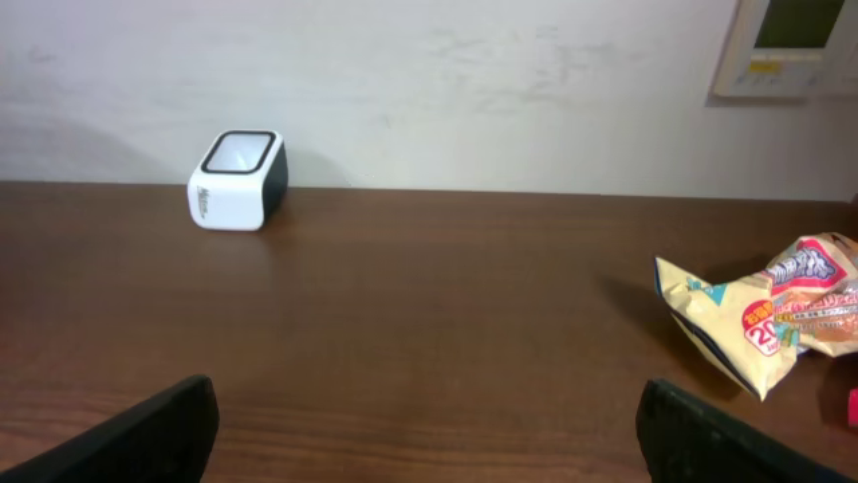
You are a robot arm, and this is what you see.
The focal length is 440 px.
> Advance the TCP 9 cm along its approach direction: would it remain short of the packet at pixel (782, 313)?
yes
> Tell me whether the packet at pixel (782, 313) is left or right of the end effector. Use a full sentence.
Horizontally, the packet at pixel (782, 313) is offset from the gripper to the right.
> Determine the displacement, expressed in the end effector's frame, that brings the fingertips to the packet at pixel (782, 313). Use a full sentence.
Measured from the fingertips in the end effector's frame, the packet at pixel (782, 313) lies 26.1 cm right, 10.9 cm down and 19.6 cm forward.
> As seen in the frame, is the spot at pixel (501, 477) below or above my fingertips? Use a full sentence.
The spot at pixel (501, 477) appears below the fingertips in the frame.
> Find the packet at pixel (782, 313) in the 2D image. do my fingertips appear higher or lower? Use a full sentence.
The fingertips are lower in the 2D image.
